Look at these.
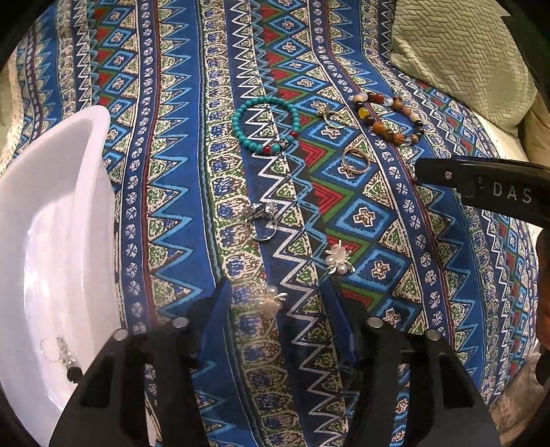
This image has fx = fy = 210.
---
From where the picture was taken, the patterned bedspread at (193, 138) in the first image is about fifteen centimetres away.
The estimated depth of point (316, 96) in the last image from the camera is sixteen centimetres.
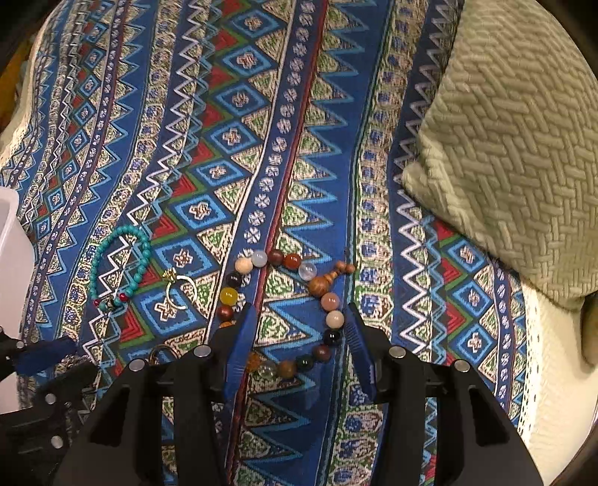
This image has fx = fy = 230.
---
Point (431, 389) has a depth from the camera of six centimetres.
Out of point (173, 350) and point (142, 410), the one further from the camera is point (173, 350).
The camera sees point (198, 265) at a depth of thirteen centimetres.
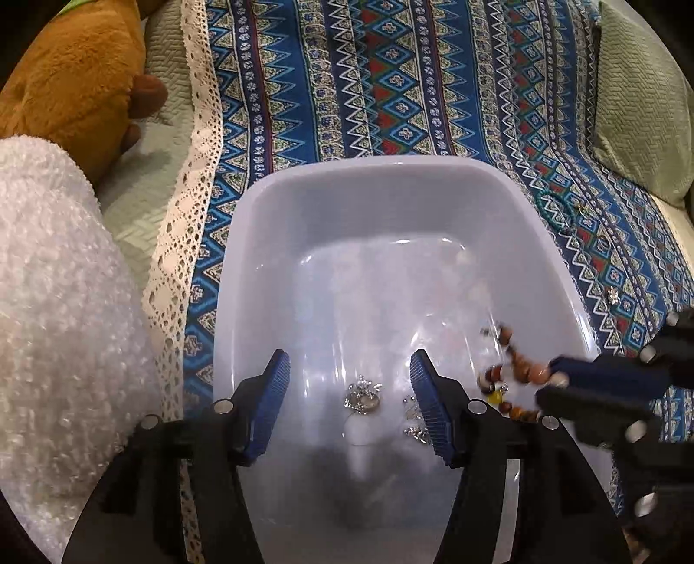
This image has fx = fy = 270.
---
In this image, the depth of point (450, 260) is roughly twenty-one centimetres.
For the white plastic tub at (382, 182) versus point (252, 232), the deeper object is the white plastic tub at (382, 182).
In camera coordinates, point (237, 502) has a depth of four centimetres.
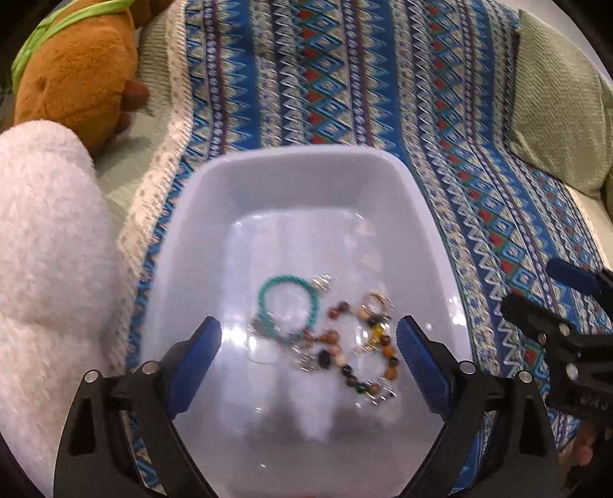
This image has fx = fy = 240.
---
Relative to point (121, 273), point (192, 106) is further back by eleven centimetres.
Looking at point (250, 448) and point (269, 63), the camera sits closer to point (250, 448).
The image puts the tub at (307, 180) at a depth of twenty-three centimetres.
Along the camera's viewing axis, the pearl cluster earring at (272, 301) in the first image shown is twelve centimetres out.
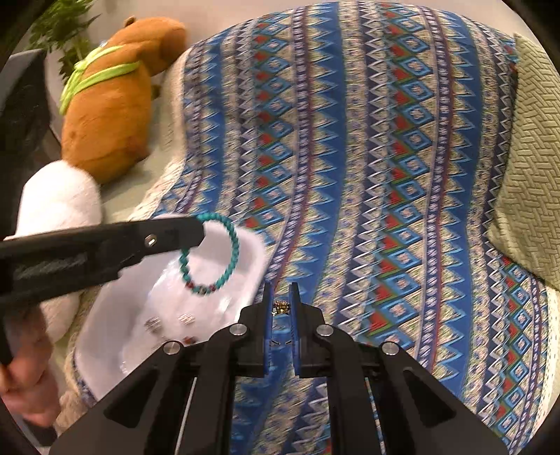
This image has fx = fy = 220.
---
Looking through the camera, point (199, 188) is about thirty-six centimetres away.
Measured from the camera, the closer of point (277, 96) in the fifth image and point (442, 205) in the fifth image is point (442, 205) in the fifth image.
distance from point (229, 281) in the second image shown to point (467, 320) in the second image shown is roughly sixteen centimetres
